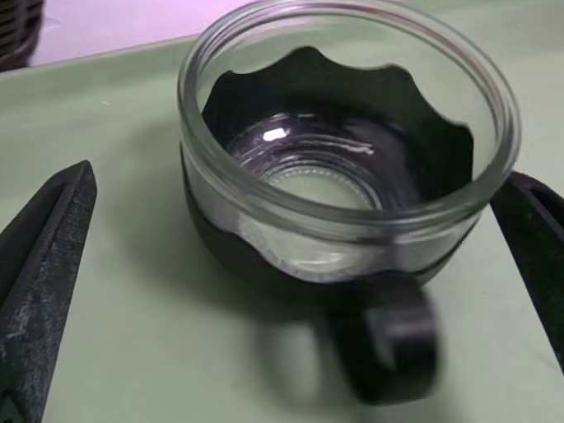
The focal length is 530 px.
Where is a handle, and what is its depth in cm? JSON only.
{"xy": [384, 336], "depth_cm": 11.9}
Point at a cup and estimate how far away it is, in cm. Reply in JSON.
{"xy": [347, 111], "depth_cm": 15.5}
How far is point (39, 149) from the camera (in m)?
0.17
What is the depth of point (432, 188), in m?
0.14
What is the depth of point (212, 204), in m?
0.11
